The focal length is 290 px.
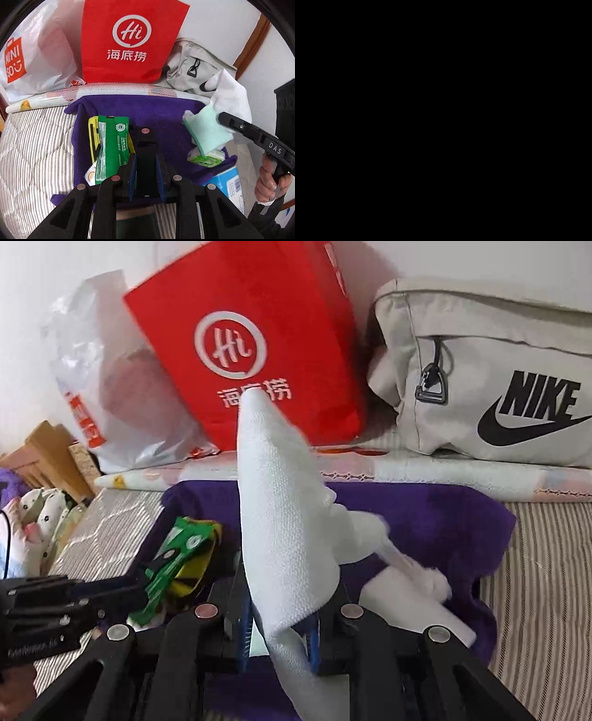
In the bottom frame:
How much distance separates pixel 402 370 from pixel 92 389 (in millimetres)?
387

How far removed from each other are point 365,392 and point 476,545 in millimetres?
212

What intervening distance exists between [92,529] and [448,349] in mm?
572

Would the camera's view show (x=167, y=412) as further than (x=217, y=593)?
Yes

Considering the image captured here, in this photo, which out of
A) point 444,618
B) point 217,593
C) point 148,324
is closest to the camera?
point 217,593

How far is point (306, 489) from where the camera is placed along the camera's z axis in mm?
98

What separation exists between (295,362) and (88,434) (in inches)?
13.81

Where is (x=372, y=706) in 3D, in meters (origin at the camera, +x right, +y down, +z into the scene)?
(0.017, 0.047, 0.044)

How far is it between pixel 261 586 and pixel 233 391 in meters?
0.289

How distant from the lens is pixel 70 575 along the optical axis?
13.64 inches

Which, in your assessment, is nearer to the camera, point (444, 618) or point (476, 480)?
point (444, 618)

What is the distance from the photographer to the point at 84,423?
0.355 meters

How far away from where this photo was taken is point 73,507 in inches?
36.64

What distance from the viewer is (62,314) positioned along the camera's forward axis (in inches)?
9.86

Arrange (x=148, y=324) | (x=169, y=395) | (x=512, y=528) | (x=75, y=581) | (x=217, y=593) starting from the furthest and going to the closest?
(x=169, y=395)
(x=148, y=324)
(x=512, y=528)
(x=75, y=581)
(x=217, y=593)

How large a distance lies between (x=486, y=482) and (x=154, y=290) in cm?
39.0

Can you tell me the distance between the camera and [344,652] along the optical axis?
6.8 cm

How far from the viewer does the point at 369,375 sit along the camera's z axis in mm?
297

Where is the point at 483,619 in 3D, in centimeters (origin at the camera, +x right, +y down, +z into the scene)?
(12.2, 8.8, 14.0)

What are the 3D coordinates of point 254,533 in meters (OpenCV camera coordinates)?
(-0.013, 0.017, 0.091)

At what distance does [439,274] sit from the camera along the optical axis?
9.80 inches

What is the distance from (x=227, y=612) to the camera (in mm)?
78

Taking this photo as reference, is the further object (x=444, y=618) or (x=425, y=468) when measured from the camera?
(x=425, y=468)
